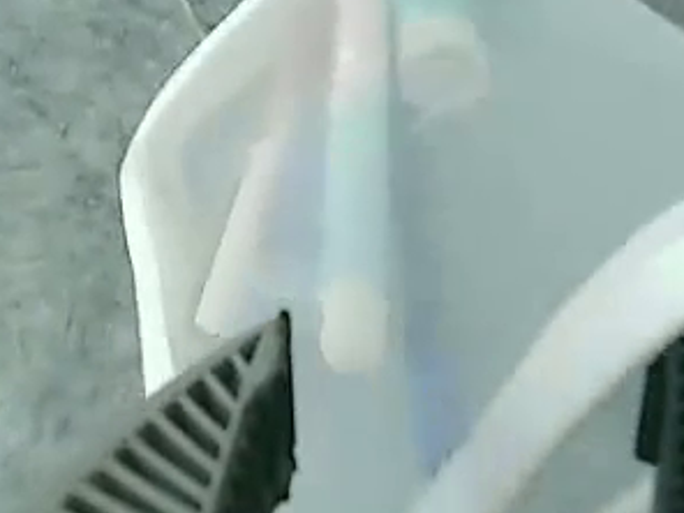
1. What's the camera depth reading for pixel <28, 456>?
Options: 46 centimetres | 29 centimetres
29 centimetres
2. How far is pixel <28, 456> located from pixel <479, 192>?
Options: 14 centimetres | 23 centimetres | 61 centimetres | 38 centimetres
14 centimetres
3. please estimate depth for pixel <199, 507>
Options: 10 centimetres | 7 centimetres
10 centimetres
